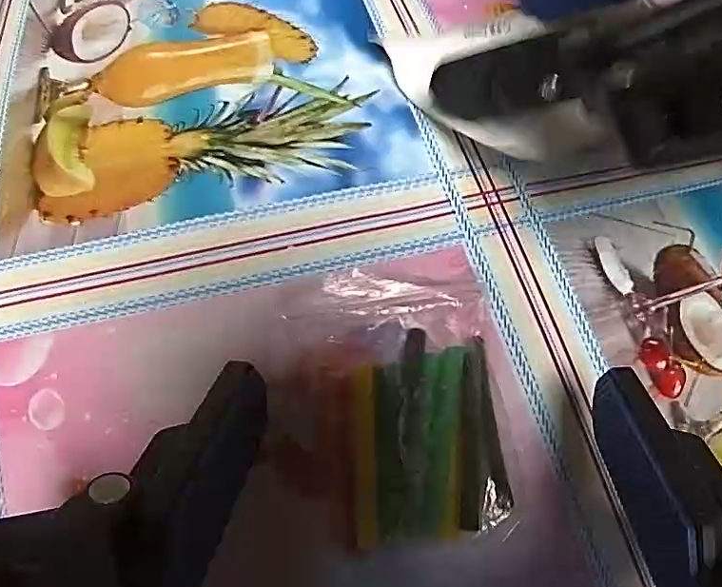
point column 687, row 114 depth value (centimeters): 8.5
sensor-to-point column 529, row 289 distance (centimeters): 14.6
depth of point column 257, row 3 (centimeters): 18.4
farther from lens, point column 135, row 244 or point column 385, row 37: point column 385, row 37
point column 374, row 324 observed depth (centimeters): 13.9
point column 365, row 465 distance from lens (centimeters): 12.5
